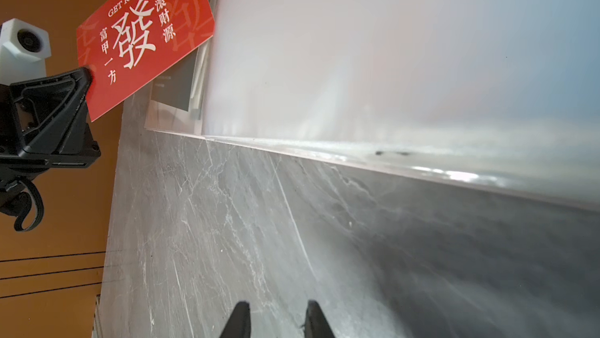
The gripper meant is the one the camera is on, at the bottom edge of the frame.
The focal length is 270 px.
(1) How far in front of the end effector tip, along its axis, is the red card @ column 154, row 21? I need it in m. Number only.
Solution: 0.180
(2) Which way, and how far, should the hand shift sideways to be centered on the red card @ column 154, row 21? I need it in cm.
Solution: 10.1 left
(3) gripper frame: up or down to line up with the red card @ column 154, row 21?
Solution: up
